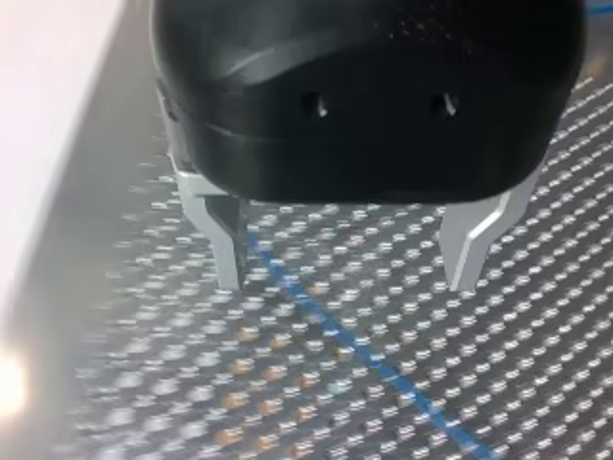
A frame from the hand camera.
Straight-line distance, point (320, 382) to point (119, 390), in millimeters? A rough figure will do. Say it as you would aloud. one hundred fifteen millimetres
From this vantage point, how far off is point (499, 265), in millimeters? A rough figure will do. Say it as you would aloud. four hundred ten millimetres
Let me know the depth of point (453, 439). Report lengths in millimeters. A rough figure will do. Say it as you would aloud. three hundred forty-eight millimetres
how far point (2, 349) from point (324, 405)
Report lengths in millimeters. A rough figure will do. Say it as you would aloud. one hundred eighty-three millimetres
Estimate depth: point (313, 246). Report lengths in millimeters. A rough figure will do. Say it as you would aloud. three hundred eighty-five millimetres
